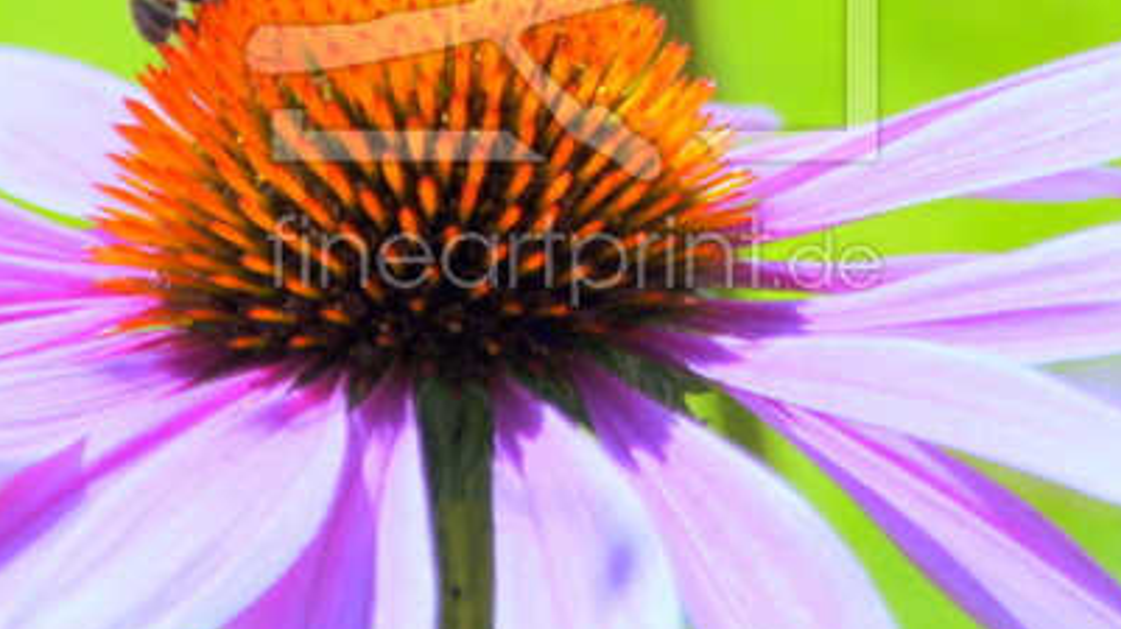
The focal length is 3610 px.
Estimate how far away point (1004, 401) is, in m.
0.17
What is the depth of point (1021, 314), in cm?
18.7
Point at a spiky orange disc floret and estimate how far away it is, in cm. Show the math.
Location: (420, 160)
Endpoints: (124, 171), (722, 143)
Size in the image = sqrt((722 - 124)^2 + (171 - 143)^2) = 599 px
Actual size: about 3.4 cm
Depth = focal length * actual size / size in the image = 3610 * 3.4 / 599 = 20.5 cm
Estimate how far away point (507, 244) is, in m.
0.20
